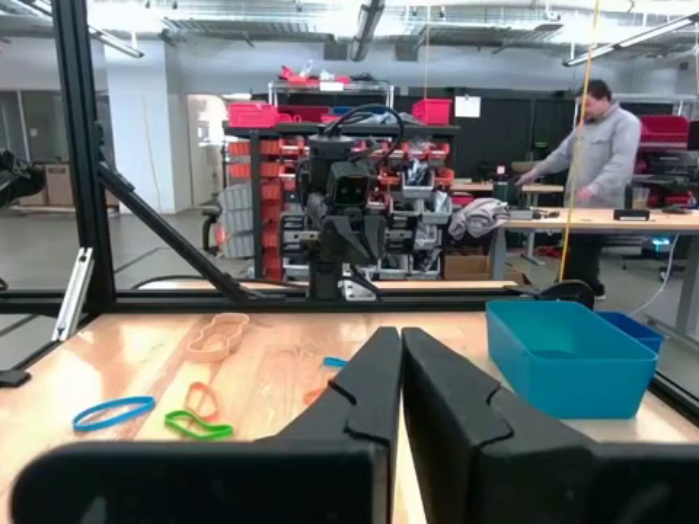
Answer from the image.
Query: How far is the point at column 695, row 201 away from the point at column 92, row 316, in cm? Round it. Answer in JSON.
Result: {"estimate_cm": 367}
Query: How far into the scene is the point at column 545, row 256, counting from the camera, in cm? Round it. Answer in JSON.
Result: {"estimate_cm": 421}
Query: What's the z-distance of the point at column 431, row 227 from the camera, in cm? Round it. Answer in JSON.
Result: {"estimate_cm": 232}
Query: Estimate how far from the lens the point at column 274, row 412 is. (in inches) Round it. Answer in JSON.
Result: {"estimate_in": 19}
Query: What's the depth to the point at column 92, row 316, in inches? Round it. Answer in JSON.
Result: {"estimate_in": 29}
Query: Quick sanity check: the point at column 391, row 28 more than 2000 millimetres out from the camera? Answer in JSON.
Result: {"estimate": true}
